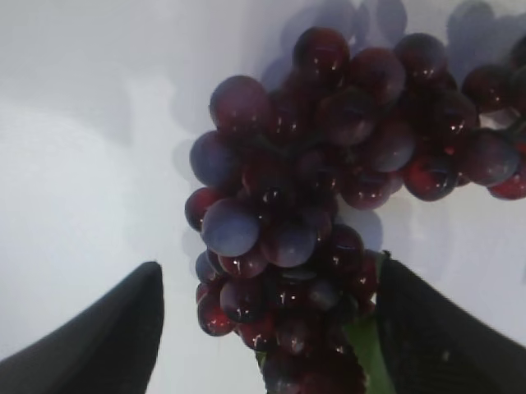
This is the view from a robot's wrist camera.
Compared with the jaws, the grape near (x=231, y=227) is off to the left.
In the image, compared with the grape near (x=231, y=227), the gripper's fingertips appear lower.
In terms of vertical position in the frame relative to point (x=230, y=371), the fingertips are further up.
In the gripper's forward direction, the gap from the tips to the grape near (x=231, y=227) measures 5 mm.
